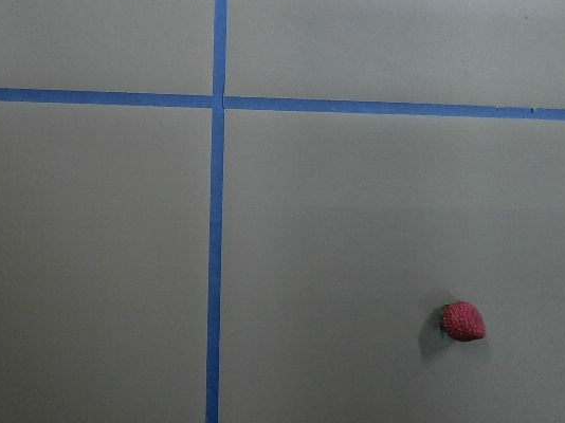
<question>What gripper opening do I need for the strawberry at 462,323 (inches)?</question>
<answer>1.2 in.</answer>
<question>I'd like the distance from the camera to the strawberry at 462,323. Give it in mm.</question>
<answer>378 mm.</answer>
